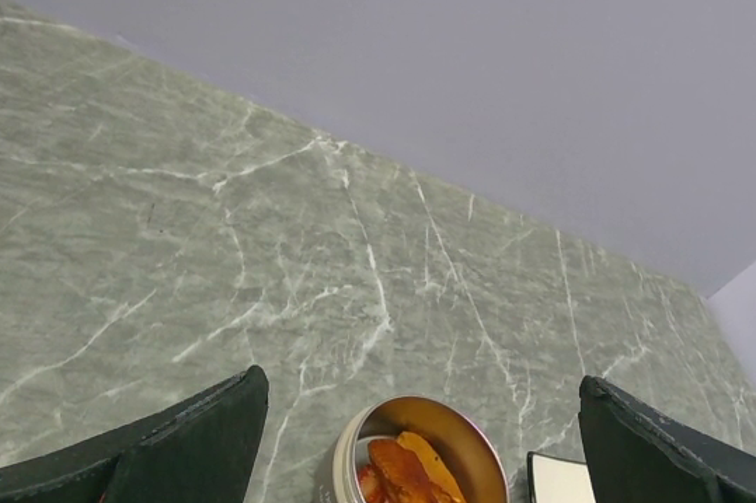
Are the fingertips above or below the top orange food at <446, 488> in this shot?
above

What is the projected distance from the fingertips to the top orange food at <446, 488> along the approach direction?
65 mm

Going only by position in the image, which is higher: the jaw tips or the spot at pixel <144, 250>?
the spot at pixel <144, 250>

